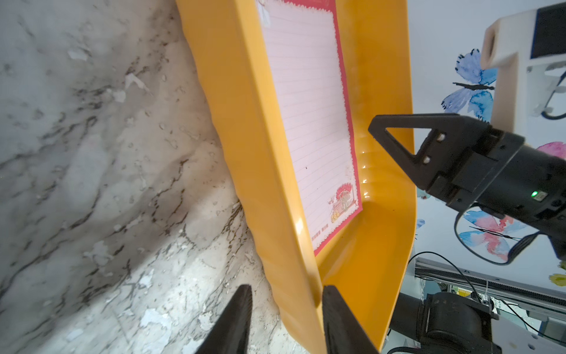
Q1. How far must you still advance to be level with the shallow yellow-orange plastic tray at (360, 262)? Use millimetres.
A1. Roughly 116 millimetres.

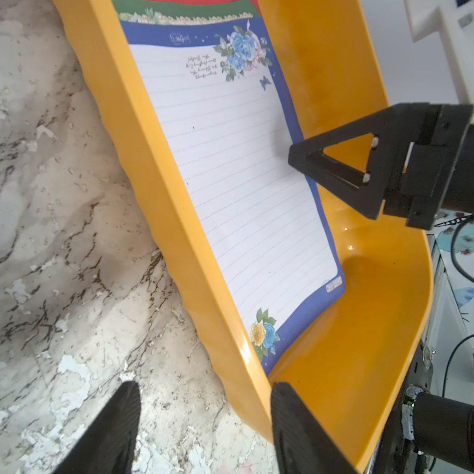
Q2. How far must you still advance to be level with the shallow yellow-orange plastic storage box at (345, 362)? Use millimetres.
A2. Roughly 84 millimetres.

